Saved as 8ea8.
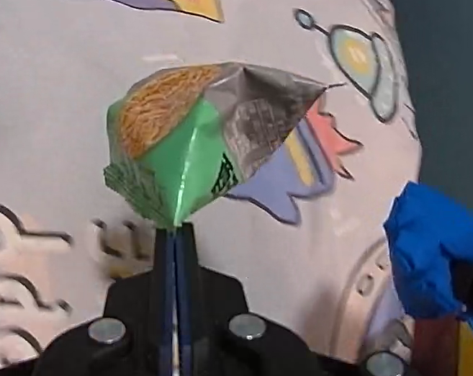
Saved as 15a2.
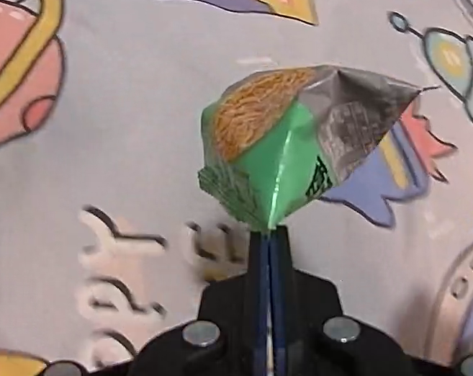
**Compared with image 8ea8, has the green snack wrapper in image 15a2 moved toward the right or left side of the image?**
right

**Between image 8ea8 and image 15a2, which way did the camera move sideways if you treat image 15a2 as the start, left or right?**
right

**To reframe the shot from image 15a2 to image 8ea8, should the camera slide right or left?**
right

